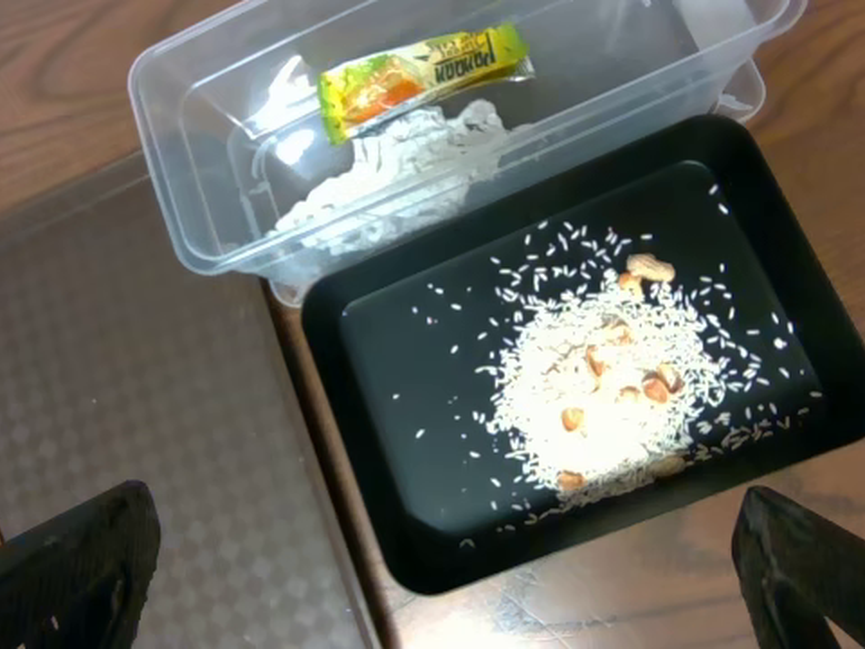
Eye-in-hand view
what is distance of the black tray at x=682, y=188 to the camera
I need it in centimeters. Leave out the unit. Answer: 35.4
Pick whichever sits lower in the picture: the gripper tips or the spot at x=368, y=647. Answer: the spot at x=368, y=647
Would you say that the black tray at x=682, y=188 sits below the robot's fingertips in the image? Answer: no
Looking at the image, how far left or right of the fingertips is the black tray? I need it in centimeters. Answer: 14.6 to the right
